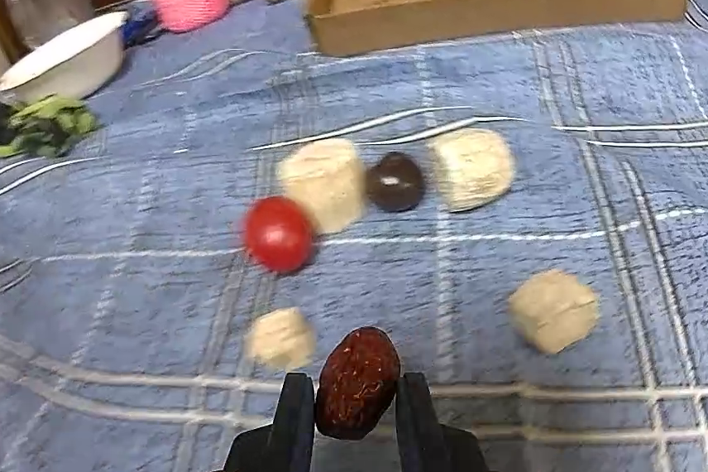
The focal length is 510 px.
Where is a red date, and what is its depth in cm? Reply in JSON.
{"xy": [356, 380], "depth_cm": 11.8}
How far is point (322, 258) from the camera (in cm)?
21.2
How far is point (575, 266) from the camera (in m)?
0.18
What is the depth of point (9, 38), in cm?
115.8
